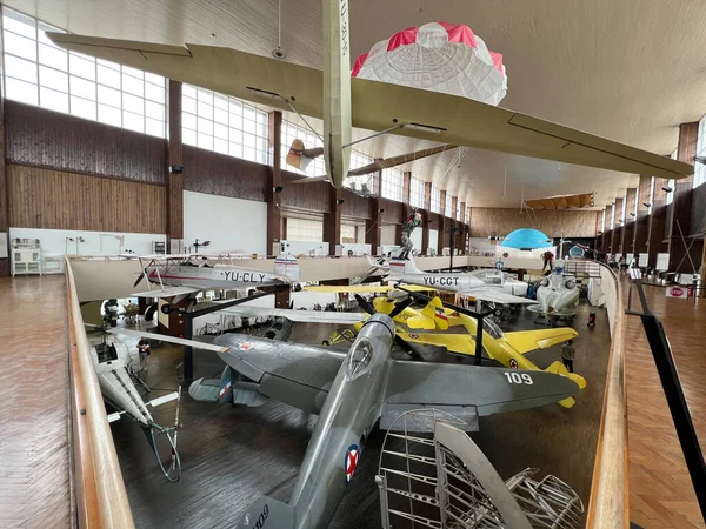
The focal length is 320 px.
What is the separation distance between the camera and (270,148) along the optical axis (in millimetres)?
19891

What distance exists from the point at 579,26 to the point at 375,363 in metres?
10.3

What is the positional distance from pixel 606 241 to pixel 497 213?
1236 centimetres

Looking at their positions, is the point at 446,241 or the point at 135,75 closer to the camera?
the point at 135,75

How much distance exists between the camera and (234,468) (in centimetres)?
546

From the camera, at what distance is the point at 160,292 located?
344 inches

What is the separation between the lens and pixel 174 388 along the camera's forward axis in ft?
29.5

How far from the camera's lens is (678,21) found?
812 cm

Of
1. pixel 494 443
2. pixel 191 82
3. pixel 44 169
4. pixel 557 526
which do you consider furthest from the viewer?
pixel 44 169

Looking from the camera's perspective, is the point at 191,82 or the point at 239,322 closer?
the point at 191,82

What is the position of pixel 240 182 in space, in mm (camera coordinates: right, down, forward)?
(-6487, -4721, 18516)

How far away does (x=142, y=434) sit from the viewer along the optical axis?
6594 mm

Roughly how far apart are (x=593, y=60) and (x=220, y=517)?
14600 millimetres

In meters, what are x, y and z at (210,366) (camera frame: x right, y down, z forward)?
(-4.74, 3.38, 10.64)

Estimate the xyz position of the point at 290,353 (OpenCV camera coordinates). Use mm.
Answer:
(-1242, 1753, 6328)

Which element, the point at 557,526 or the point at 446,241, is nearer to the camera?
the point at 557,526

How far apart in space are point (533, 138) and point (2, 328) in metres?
7.31

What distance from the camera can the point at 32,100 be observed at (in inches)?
473

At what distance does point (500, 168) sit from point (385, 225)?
11407mm

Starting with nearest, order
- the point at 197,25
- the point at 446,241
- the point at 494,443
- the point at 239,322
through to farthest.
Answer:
the point at 494,443
the point at 197,25
the point at 239,322
the point at 446,241

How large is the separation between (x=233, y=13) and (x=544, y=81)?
10442mm

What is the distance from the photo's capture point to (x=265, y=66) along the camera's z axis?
11.7 feet

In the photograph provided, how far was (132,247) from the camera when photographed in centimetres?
1426
